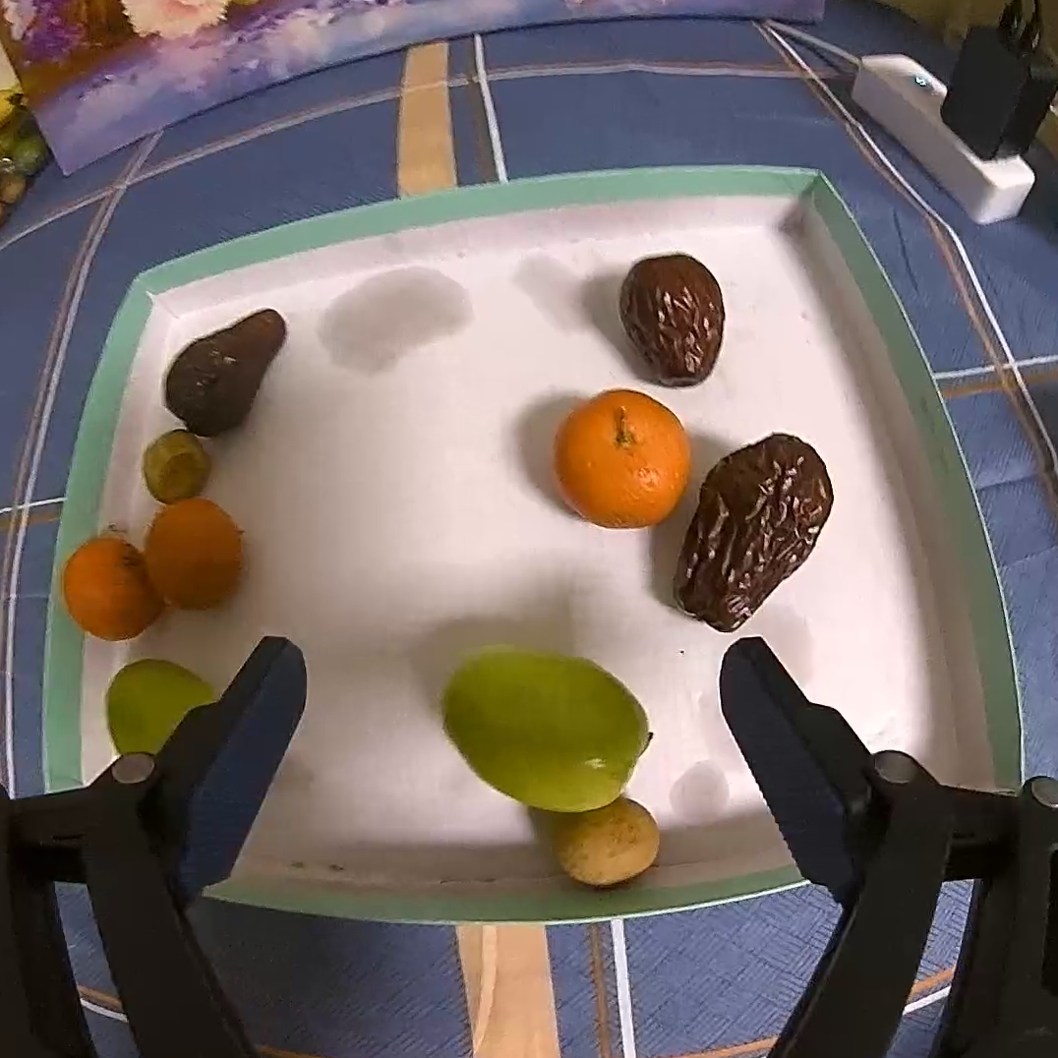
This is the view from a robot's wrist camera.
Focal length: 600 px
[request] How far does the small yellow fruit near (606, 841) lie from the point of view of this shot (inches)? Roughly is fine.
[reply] 5 in
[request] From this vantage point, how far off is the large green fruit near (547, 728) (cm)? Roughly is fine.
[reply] 12 cm
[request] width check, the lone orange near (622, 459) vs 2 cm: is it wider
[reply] yep
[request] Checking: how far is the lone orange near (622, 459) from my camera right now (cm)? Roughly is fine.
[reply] 15 cm
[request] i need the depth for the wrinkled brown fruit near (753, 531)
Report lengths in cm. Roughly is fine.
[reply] 15 cm
